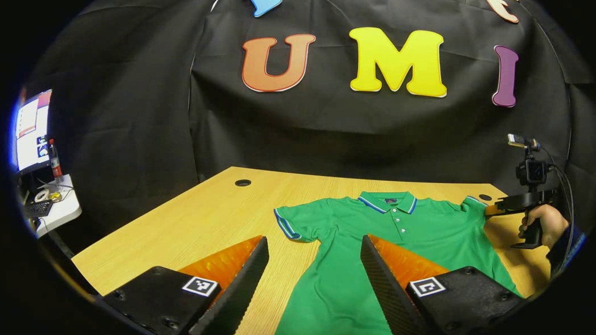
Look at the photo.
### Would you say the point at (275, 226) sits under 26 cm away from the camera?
no

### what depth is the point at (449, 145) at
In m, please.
approximately 0.516 m

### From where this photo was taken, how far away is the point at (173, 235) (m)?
approximately 0.323 m

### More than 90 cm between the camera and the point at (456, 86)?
no

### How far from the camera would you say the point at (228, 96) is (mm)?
approximately 680 mm

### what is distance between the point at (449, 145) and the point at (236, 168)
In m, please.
approximately 0.897 m

